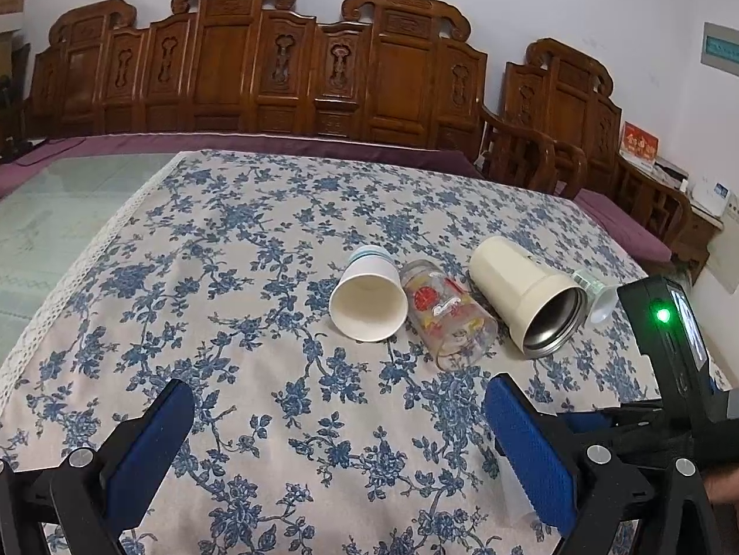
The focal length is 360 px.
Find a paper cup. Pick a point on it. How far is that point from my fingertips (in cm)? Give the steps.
Where the fingertips would meet: at (340, 371), depth ~ 13.1 cm
Paper cup: at (368, 299), depth ~ 32.0 cm
Forward = object depth - fingertip depth = 32.0 - 13.1 = 18.9 cm
Right of the fingertips ~ 2.5 cm
Down from the fingertips ~ -1.6 cm
Distance = sqrt(forward**2 + right**2 + down**2) = sqrt(18.9**2 + 2.5**2 + (-1.6)**2) = 19.1 cm
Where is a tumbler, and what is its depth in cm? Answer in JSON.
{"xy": [530, 296], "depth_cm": 30.9}
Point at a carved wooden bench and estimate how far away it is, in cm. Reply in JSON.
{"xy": [254, 73], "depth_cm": 120.3}
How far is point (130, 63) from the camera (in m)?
1.129
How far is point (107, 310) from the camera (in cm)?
31.2
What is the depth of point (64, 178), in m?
0.582
